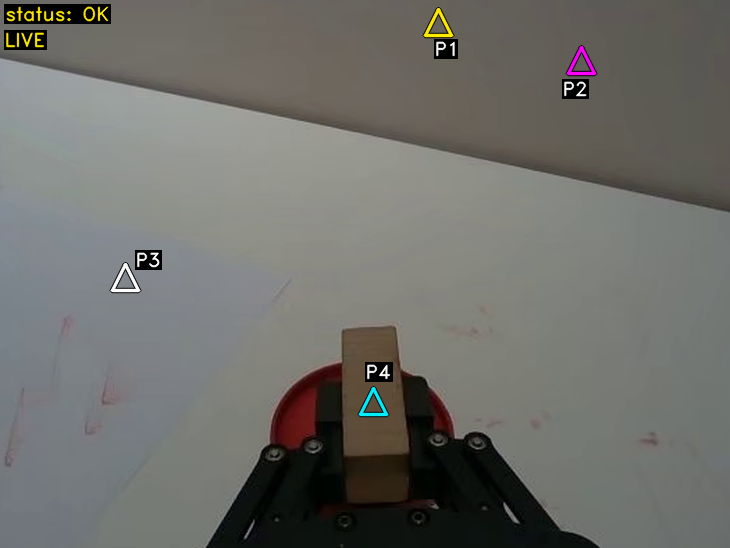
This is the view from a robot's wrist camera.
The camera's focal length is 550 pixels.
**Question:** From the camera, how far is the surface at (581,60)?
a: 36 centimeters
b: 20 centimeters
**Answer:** a

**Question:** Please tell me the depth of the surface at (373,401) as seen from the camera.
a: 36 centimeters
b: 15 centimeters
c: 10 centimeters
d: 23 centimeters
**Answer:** b

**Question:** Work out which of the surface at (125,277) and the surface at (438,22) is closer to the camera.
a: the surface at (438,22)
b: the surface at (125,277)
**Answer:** b

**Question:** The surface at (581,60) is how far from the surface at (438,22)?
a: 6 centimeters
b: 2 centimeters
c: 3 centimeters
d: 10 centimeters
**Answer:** d

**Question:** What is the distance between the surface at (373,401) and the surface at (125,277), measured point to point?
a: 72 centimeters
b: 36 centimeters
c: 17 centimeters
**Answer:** c

